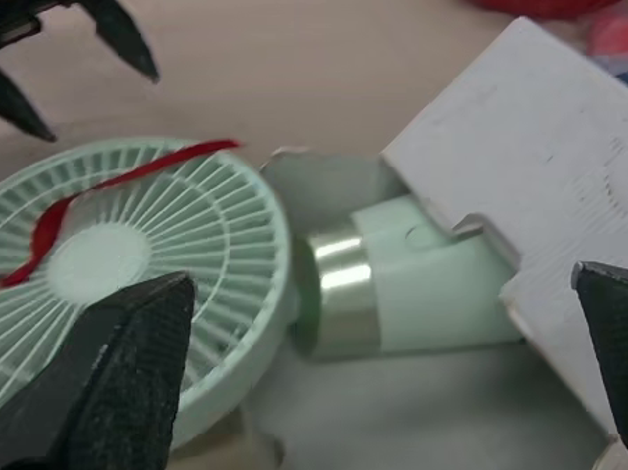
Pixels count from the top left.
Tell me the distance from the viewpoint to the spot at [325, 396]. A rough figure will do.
approximately 25 cm
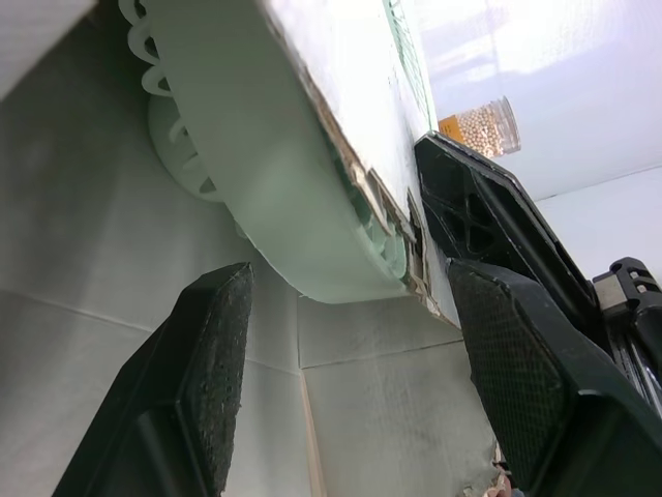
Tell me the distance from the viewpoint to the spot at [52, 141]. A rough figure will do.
approximately 10 cm
